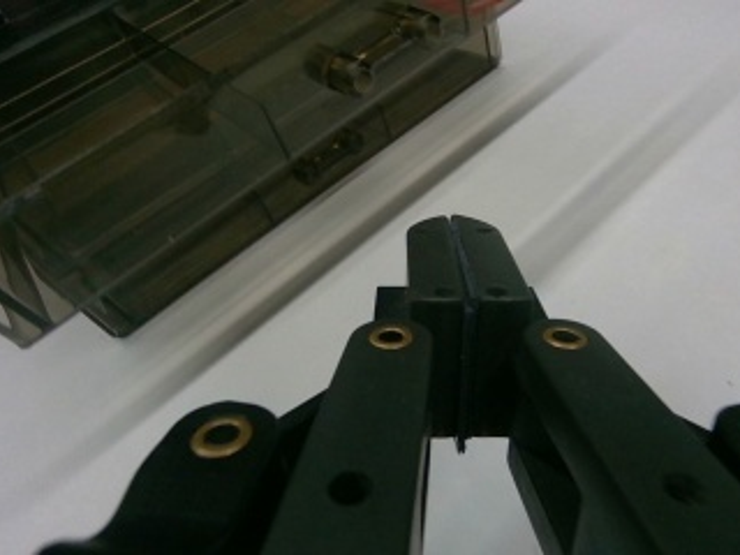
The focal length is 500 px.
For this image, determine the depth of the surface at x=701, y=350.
13.6 cm.

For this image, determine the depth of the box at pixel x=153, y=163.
19.4 cm.

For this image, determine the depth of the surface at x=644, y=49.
24.3 cm.

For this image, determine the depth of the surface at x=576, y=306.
15.9 cm.

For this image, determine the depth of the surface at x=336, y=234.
22.2 cm.

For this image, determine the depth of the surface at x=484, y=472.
13.5 cm.

